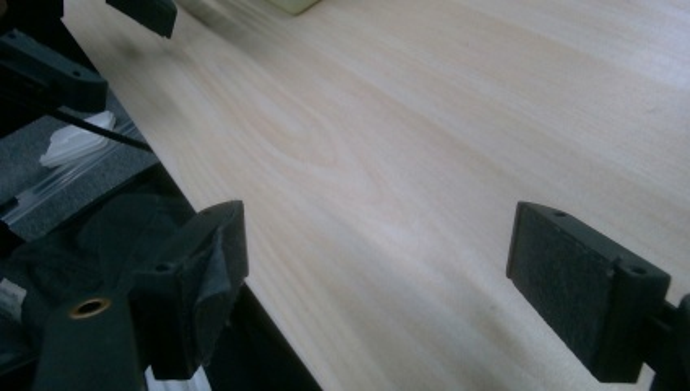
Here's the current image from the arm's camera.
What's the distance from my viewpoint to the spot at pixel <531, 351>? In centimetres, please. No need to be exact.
11 cm
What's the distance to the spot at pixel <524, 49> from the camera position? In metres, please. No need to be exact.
0.18 m
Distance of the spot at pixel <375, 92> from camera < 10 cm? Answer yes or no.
No
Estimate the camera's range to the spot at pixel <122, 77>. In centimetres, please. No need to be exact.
24 cm
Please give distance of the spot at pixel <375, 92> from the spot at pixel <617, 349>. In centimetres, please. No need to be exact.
15 cm
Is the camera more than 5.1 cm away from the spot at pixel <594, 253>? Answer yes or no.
Yes
